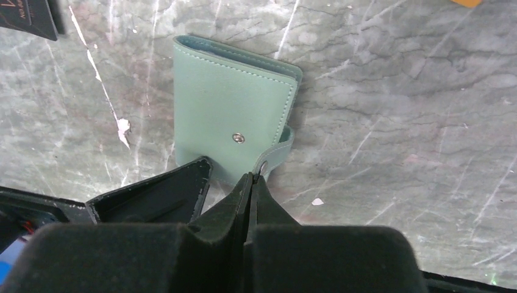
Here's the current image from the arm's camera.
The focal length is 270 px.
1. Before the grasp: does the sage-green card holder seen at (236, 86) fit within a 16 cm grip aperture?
Yes.
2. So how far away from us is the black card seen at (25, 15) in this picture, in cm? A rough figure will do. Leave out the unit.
17
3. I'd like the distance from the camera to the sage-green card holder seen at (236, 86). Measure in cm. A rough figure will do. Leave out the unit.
15
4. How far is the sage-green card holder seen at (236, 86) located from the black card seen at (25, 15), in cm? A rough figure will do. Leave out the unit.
15
